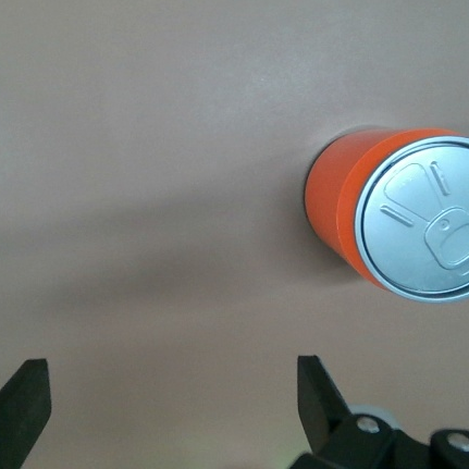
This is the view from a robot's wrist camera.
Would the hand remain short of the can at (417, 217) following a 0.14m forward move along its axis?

yep

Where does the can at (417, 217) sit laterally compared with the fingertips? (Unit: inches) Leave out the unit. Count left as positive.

-8.7

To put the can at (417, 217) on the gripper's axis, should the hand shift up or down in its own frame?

up

